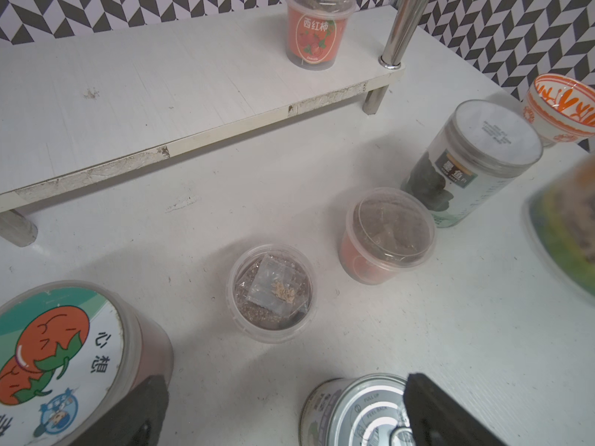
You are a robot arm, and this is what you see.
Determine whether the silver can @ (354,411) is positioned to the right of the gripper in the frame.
Yes
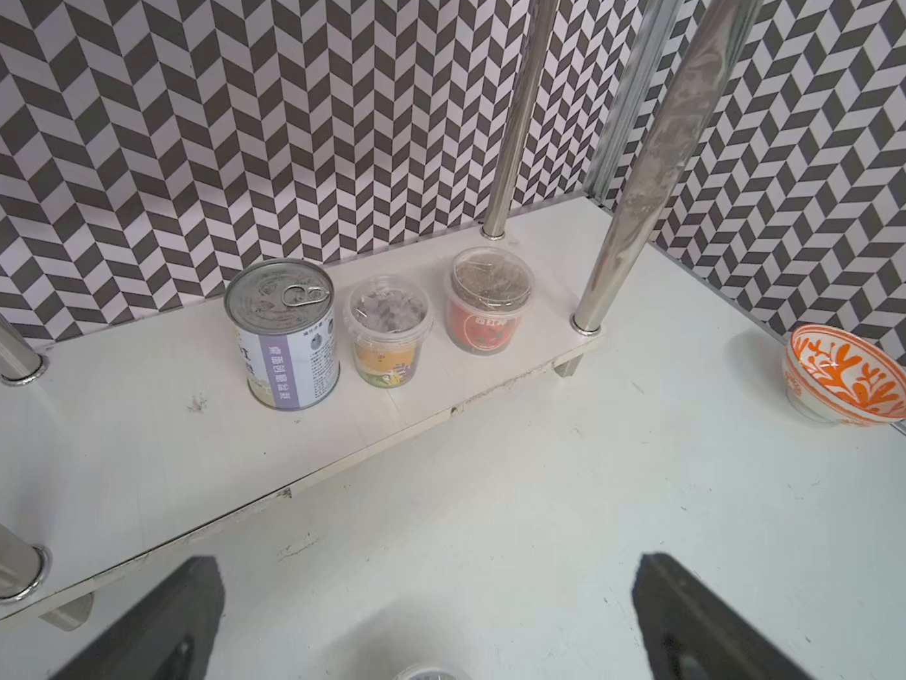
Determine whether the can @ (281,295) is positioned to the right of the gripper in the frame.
No
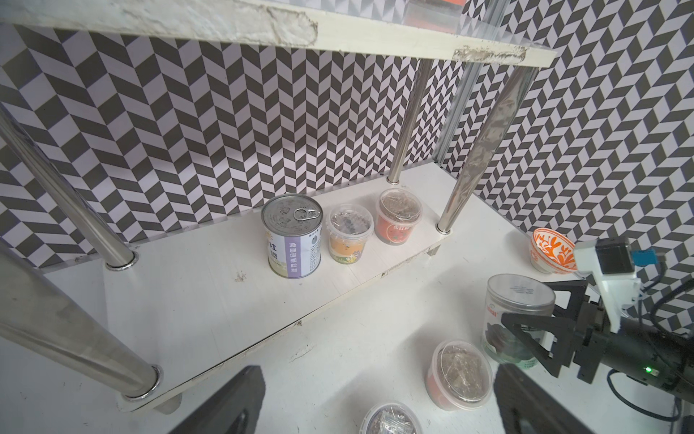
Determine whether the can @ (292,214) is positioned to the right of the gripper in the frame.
No
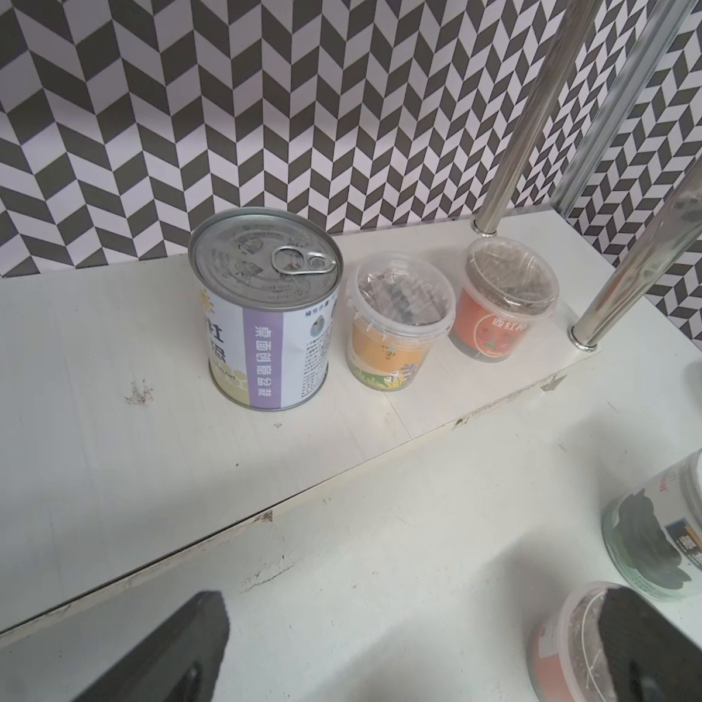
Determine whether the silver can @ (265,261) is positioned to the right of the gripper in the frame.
No
